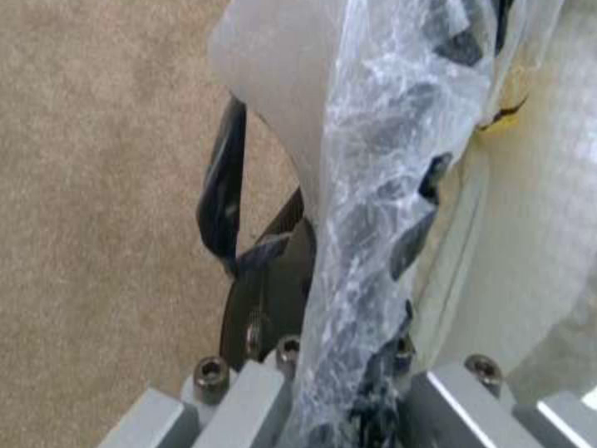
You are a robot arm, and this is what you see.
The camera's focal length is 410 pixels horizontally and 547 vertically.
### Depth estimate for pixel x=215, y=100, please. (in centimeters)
55.4 centimeters

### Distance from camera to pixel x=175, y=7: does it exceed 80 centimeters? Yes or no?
No

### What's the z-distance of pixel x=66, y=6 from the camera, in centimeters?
54.1 centimeters

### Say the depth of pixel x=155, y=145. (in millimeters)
495 millimeters

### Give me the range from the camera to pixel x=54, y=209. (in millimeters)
421 millimeters

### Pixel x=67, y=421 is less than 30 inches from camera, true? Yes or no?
Yes

